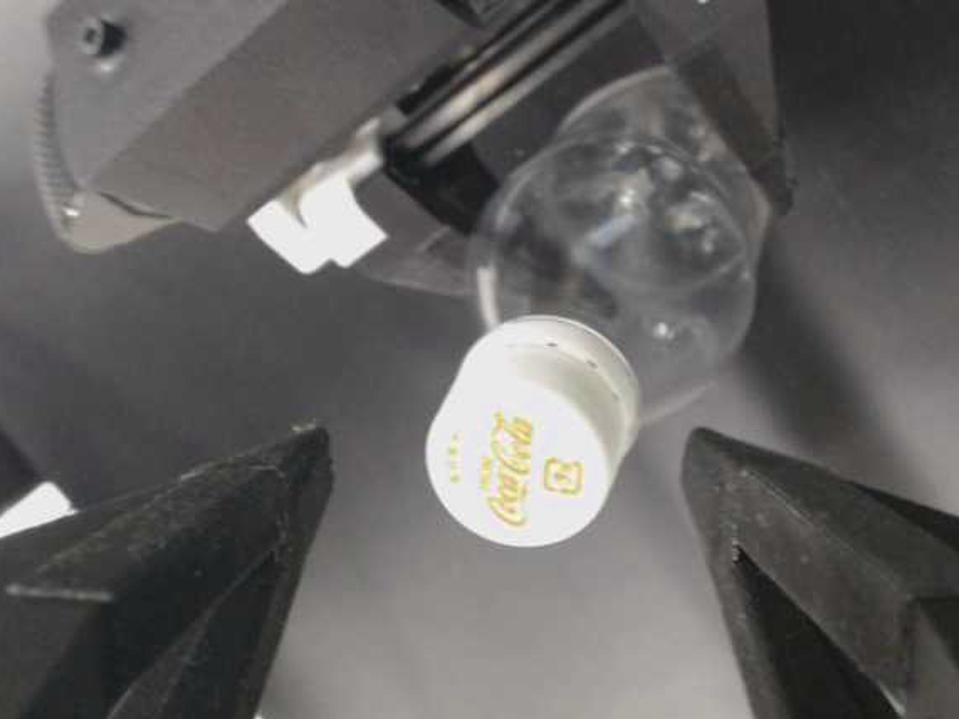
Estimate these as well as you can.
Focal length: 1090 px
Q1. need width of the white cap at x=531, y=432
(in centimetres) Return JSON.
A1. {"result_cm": 3.1}

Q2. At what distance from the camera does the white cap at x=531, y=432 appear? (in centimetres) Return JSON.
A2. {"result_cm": 17.4}

